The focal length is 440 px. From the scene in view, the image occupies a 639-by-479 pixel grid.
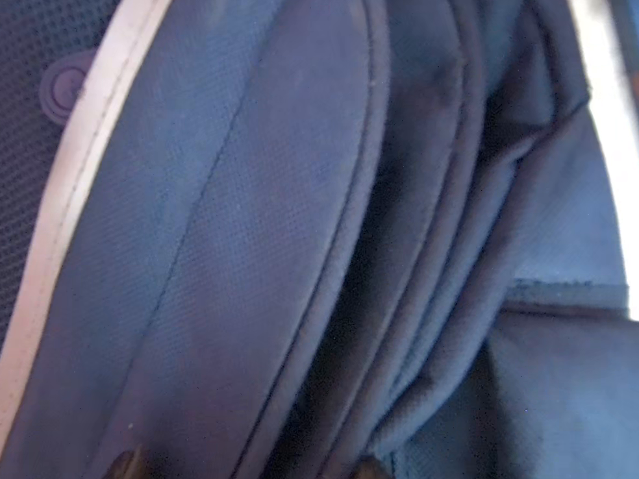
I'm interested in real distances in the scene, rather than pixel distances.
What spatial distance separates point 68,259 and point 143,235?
1.8 centimetres

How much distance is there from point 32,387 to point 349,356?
0.07 metres

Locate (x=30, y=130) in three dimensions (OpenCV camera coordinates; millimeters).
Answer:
(-64, -22, 86)

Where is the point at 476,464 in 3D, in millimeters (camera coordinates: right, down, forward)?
(34, 48, 109)

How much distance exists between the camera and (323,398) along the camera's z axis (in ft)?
0.30

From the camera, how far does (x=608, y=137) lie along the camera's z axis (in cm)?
14.3

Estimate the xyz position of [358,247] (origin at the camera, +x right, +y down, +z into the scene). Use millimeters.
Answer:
(7, 2, 98)

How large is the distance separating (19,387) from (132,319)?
0.101ft

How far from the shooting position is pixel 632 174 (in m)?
0.14

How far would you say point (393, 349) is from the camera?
3.67 inches

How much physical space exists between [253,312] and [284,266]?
0.01 meters

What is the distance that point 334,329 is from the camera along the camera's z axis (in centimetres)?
9.6

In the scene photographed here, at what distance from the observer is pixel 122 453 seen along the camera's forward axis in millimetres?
86

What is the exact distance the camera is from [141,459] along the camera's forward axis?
3.42 inches

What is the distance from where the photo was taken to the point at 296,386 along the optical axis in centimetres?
8.8

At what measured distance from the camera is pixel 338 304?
9.7 centimetres

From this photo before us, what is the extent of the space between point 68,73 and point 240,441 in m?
0.08
